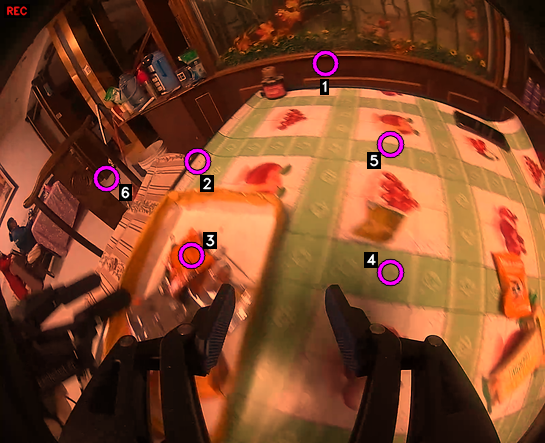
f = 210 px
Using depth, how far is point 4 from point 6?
Looks like 373.4 cm.
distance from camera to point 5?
Its depth is about 28.2 cm.
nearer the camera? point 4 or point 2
Point 4 is closest.
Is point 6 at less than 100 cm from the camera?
Nope
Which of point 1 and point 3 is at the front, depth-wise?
Pretty sure it's point 3.
